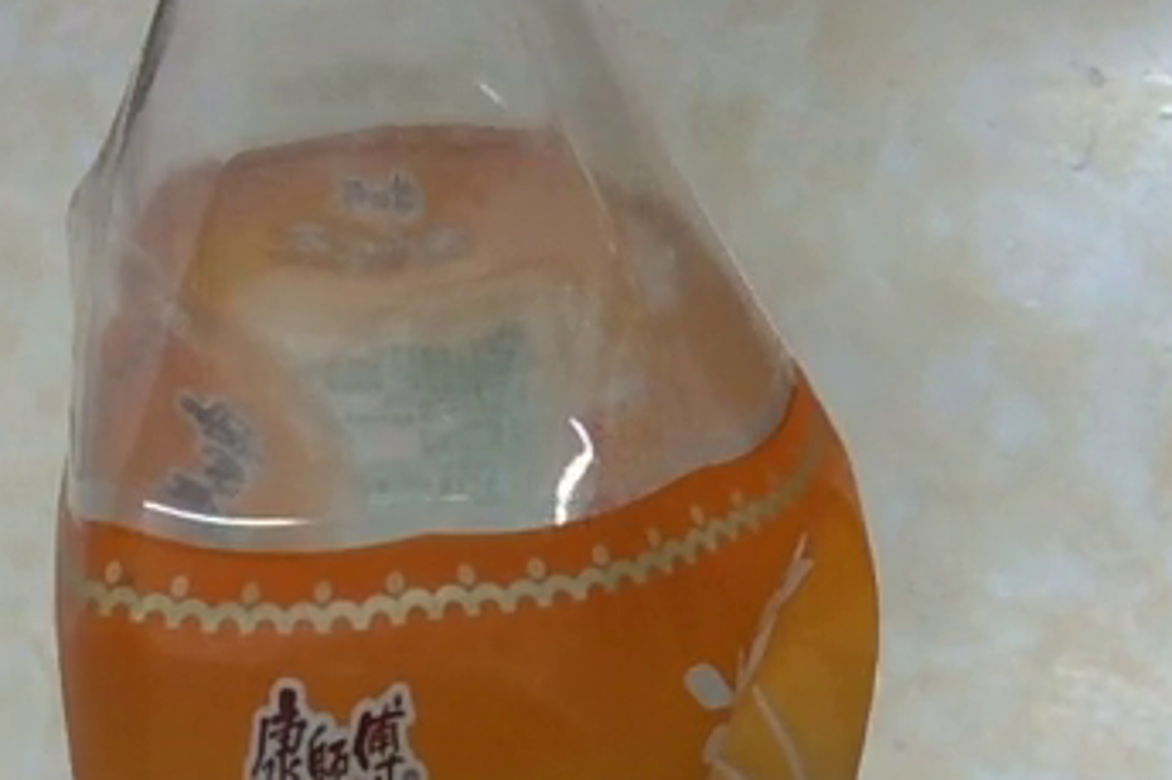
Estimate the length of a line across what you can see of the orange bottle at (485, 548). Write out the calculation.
True span ≈ 5.2 cm
Opposite edges: (63, 548), (867, 548)
Apparent span = 867 − 63 = 804 px
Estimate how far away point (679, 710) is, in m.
0.087
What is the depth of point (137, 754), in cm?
8.1
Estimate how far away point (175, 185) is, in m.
0.092
